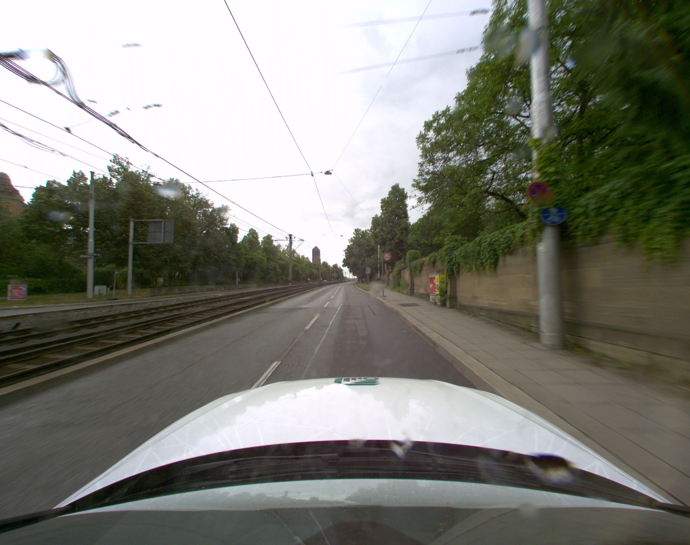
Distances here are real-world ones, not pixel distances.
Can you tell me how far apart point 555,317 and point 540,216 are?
6.04ft

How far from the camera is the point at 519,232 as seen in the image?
634 centimetres

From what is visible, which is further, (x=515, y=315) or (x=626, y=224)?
(x=515, y=315)

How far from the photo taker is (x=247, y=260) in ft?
194

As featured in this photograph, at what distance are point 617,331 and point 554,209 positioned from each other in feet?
7.34

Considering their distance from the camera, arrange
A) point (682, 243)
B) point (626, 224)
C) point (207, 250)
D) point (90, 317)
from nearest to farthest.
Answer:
point (682, 243)
point (626, 224)
point (90, 317)
point (207, 250)

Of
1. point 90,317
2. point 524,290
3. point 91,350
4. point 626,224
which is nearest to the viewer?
point 626,224

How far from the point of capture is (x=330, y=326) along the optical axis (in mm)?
8389

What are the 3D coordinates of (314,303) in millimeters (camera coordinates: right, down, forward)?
(-1687, 1734, 15512)

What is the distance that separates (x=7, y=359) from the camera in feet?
19.0

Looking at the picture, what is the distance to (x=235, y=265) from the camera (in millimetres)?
48933

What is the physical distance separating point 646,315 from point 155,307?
59.2 feet

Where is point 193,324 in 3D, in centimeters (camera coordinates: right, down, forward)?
(-523, 176, 964)

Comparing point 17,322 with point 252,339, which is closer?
point 252,339

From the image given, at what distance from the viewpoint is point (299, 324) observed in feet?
29.0

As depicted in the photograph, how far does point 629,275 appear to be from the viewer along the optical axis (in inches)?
153

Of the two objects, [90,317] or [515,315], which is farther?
[90,317]

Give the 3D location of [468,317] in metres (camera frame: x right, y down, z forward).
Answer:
(3.82, 1.36, 8.34)

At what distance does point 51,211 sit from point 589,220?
34114mm

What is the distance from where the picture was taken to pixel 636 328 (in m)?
3.79

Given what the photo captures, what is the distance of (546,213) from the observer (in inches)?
196

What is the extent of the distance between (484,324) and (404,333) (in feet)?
7.18

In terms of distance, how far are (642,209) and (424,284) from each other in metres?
13.5
